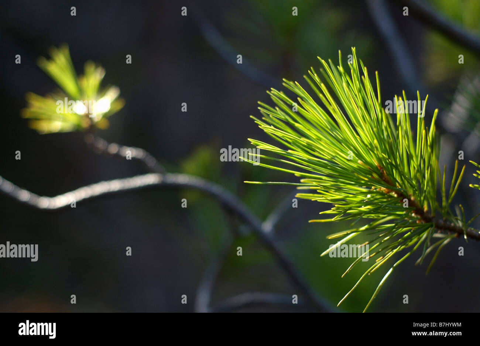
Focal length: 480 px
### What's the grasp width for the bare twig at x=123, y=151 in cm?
0.9cm

